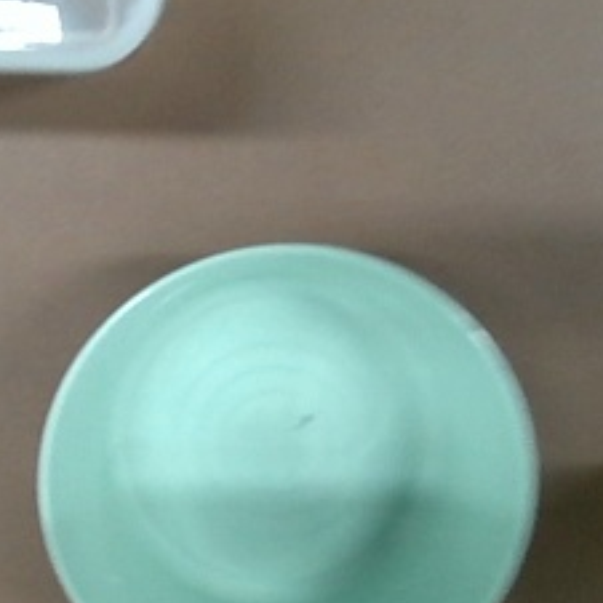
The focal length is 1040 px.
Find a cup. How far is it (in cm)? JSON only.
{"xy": [289, 449], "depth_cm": 29.6}
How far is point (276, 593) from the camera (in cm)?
30.2
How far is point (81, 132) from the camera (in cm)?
28.1
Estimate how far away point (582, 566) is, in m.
0.303
